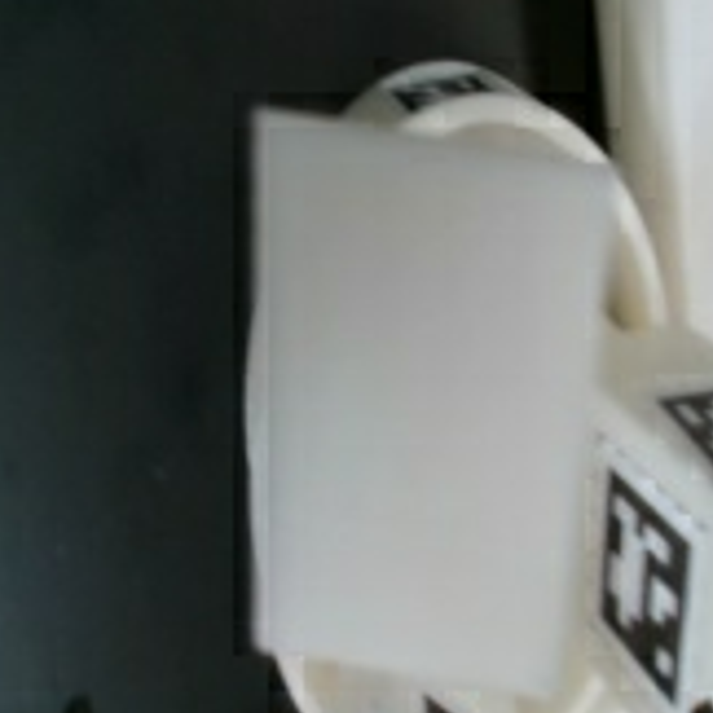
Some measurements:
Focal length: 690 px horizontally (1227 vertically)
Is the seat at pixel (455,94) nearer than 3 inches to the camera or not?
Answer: no
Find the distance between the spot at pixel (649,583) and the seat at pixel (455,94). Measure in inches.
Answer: 2.8
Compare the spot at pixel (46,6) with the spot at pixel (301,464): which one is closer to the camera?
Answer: spot at pixel (301,464)
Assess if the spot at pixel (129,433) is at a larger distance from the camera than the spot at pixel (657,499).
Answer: yes
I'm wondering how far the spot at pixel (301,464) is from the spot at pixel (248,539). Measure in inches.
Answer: 4.5
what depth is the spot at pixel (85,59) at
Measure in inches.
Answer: 6.1
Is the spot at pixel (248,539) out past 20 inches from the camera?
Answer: no
